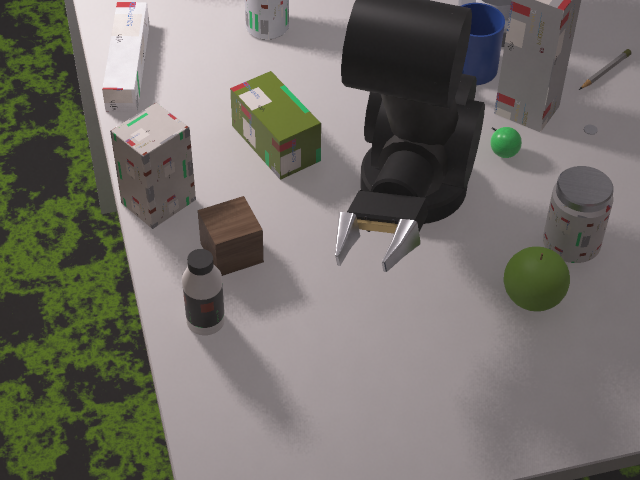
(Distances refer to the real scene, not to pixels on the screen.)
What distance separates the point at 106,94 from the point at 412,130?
511 millimetres

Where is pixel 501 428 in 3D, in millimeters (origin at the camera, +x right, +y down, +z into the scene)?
(210, 218, 1476)

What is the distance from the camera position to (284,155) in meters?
1.71

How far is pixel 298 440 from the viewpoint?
57.55 inches

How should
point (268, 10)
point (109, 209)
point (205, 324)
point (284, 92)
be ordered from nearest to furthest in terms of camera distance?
1. point (205, 324)
2. point (284, 92)
3. point (268, 10)
4. point (109, 209)

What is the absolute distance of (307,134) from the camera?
1704 mm

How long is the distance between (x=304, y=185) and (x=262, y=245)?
0.15 metres

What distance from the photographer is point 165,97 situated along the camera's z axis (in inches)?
72.53

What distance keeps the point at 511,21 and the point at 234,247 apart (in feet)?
1.58

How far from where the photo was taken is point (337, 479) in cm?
142.9

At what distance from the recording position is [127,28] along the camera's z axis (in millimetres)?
1876

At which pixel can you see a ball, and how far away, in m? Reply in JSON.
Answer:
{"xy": [506, 142], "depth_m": 1.737}

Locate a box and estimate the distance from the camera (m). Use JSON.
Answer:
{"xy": [126, 57], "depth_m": 1.833}

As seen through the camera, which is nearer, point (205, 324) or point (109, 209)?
point (205, 324)

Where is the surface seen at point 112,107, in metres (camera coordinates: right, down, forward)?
(-0.295, -0.188, 1.814)

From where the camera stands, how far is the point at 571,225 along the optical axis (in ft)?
5.21

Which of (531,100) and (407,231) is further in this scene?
(531,100)

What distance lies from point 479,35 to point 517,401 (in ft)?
1.85

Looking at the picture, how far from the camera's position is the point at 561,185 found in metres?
1.58
